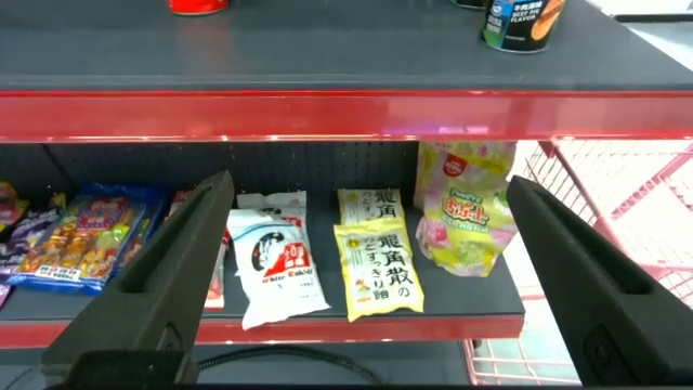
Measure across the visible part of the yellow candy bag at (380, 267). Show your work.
Real size ≈ 11.6 cm
Edge pixels: (342, 274), (411, 263)
Size in the image = sqrt((411 - 342)^2 + (274 - 263)^2) = 70 px
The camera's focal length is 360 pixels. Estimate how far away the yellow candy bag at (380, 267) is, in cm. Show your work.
Depth = focal length * real size / size in the image = 360 * 11.6 / 70 = 59.7 cm
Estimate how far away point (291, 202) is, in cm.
69.2
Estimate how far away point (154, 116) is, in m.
0.277
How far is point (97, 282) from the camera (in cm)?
55.3
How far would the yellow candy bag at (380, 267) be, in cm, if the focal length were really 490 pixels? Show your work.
Depth = focal length * real size / size in the image = 490 * 11.6 / 70 = 81.2 cm
